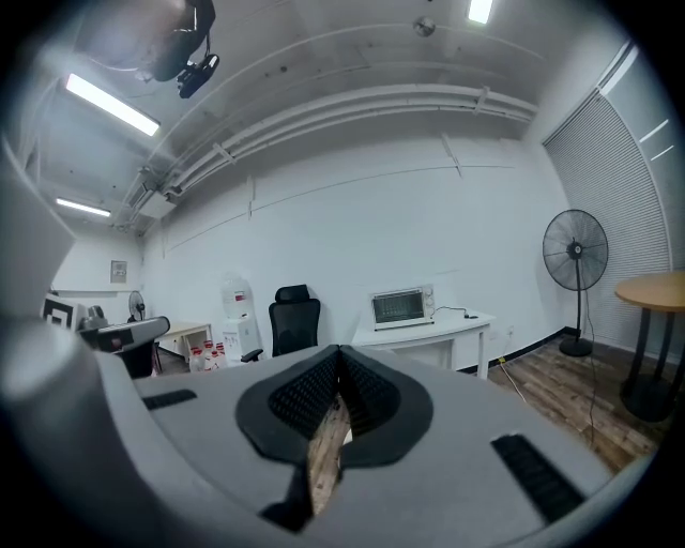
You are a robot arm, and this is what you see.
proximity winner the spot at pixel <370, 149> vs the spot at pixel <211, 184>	the spot at pixel <370, 149>
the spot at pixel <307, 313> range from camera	147cm
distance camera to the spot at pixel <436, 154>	144cm
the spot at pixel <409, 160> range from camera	150cm
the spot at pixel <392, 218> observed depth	148cm
